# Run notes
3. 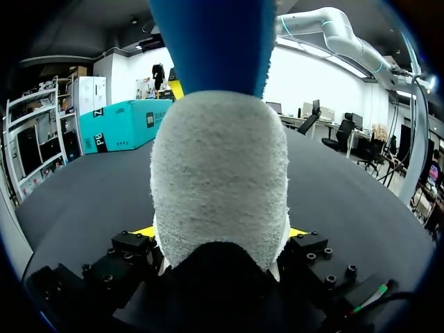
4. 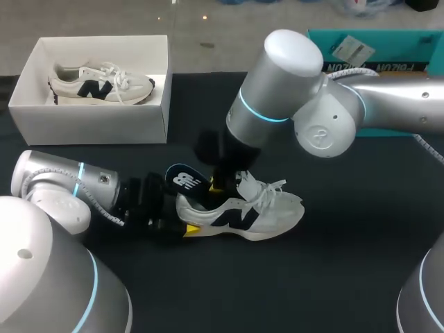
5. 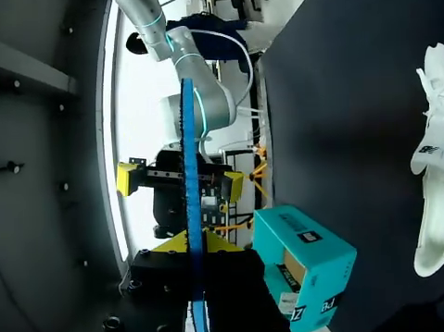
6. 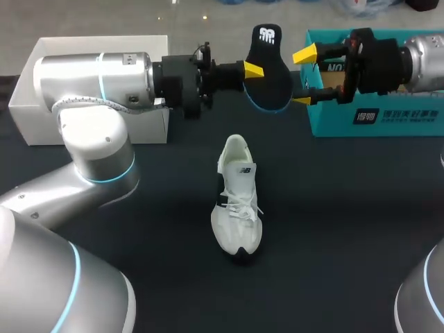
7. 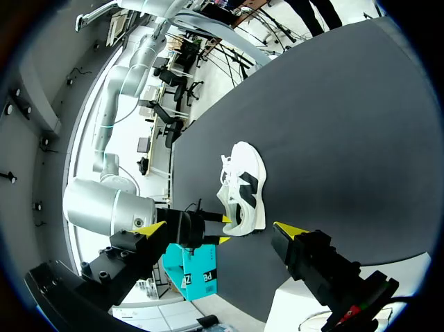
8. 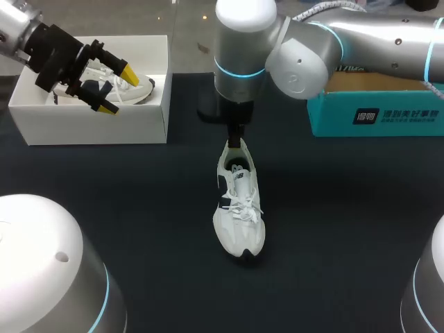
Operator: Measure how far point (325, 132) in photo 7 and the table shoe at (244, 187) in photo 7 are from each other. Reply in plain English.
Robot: Somewhere around 0.9 ft.
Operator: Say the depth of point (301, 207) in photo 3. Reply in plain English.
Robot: Looks like 0.6 ft.
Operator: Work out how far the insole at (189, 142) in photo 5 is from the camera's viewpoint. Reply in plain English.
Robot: Looks like 0.3 ft.
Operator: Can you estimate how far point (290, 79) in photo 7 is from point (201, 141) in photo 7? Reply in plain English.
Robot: Just about 1.8 ft.
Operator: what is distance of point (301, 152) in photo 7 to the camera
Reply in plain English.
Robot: About 1.1 ft.
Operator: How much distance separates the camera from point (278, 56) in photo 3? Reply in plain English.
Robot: The camera is 8.0 ft from point (278, 56) in photo 3.
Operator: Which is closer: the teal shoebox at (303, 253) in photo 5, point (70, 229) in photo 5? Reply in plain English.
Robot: It's the teal shoebox at (303, 253) in photo 5.
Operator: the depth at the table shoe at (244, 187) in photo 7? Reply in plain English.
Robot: It's 1.3 ft away.
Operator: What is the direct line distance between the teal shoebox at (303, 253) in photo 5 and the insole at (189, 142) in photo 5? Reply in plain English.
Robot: The distance is about 1.4 ft.
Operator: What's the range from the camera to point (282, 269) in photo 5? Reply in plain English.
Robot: Somewhere near 2.4 ft.
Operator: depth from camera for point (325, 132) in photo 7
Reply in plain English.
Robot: 0.9 ft from the camera.
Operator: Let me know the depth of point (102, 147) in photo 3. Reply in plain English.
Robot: Approximately 1.3 ft.
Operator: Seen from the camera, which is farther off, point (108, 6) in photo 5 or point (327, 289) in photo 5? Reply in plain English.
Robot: My answer is point (108, 6) in photo 5.
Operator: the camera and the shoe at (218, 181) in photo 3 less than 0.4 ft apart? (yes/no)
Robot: yes
